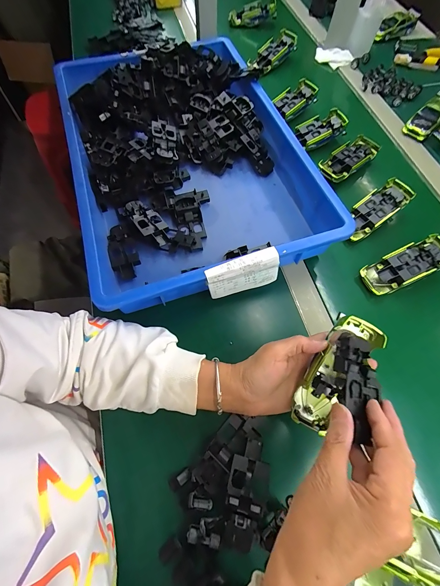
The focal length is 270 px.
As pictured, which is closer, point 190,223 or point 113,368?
point 113,368

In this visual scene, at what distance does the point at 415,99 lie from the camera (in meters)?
0.634

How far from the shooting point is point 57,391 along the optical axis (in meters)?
0.278

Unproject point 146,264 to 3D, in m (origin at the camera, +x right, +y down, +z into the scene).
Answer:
(-0.117, -0.045, 0.423)

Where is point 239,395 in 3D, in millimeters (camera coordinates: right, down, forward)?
(22, 114, 294)

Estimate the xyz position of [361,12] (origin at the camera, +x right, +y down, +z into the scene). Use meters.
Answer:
(0.344, -0.684, 0.645)

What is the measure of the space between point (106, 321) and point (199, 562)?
28.0 centimetres

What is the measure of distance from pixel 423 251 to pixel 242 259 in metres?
0.303

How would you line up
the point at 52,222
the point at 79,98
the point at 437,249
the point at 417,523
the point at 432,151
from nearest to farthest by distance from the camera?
the point at 417,523
the point at 437,249
the point at 79,98
the point at 432,151
the point at 52,222

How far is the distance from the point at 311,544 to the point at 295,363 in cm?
15.1

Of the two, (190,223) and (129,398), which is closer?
(129,398)

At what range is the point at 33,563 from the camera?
0.181 meters

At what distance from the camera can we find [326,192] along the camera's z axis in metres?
0.397

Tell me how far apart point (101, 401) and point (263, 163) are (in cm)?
47.0

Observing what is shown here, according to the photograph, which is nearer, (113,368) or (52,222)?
(113,368)

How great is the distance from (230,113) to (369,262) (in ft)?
1.215

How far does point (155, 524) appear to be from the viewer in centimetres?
29.6

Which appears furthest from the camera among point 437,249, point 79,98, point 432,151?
point 432,151

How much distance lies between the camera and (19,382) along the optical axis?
229mm

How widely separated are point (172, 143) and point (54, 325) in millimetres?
382

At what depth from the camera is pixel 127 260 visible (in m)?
0.411

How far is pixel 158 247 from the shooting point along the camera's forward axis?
0.429m

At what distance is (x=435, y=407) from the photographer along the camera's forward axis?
0.427 m
